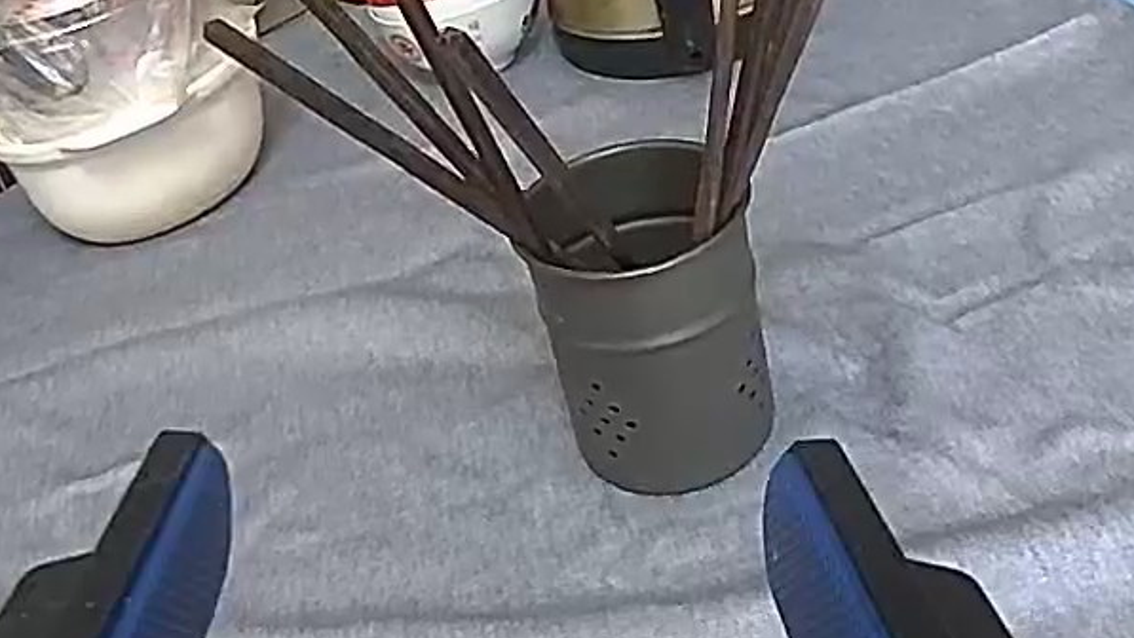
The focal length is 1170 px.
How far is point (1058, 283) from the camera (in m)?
0.424
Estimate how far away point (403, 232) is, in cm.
59.4
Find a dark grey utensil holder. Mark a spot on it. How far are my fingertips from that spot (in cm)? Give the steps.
Where the fingertips would meet: at (496, 469), depth ≈ 12.9 cm
Dark grey utensil holder: at (660, 356), depth ≈ 36.2 cm
Forward = object depth - fingertip depth = 36.2 - 12.9 = 23.3 cm
Right of the fingertips ≈ 5.4 cm
Down from the fingertips ≈ 2.9 cm
Straight-line distance = √(forward² + right² + down²) = √(23.3² + 5.4² + 2.9²) = 24.1 cm
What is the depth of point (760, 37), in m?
0.322
